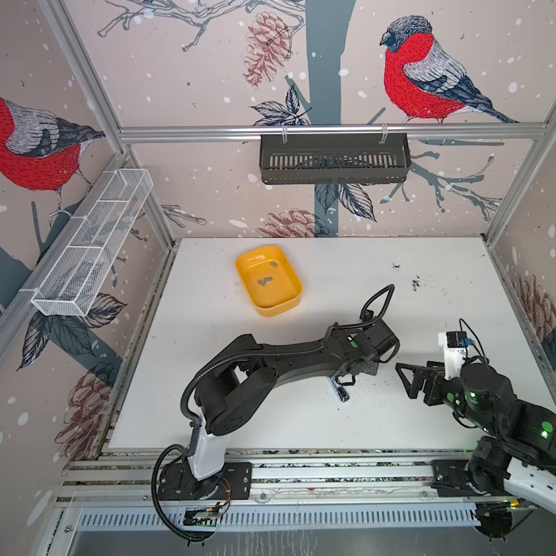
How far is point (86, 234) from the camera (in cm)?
78.6
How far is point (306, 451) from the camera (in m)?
0.810
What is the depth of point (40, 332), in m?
0.708
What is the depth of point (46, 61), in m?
0.729
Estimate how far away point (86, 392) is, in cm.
83.5
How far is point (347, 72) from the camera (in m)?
0.863
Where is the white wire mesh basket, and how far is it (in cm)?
(92, 235), 81.3 cm
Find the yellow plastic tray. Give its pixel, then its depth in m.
(273, 287), 1.102 m
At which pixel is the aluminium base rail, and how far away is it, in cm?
(350, 489), 73.8 cm
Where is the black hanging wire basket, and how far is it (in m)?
(300, 158), 1.080 m
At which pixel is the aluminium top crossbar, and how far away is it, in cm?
(123, 129), 93.8 cm
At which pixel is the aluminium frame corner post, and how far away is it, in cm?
(58, 15), 72.2 cm
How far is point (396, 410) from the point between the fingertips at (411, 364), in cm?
18.0
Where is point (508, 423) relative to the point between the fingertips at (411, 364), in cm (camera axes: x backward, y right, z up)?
21.1, 9.0, -3.1
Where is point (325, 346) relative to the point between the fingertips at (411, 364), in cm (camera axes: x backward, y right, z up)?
14.4, -19.5, 7.4
